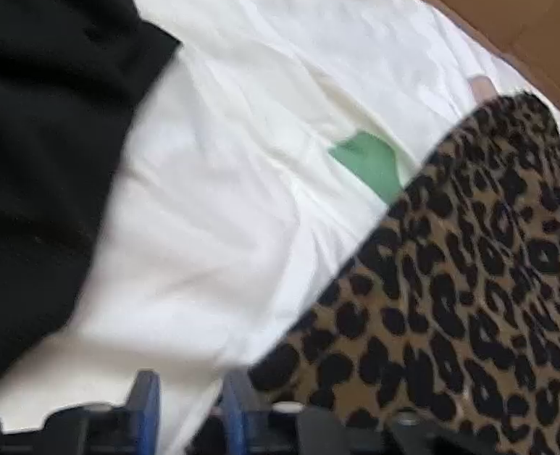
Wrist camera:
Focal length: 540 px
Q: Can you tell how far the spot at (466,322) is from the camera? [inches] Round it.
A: Somewhere near 10 in.
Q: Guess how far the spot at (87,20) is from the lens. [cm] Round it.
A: Close to 19 cm.
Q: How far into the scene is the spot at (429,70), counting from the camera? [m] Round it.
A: About 0.39 m.
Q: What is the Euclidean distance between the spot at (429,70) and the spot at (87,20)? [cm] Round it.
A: It's about 28 cm.
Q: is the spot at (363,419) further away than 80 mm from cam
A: Yes.
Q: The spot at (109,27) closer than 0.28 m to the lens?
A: Yes.
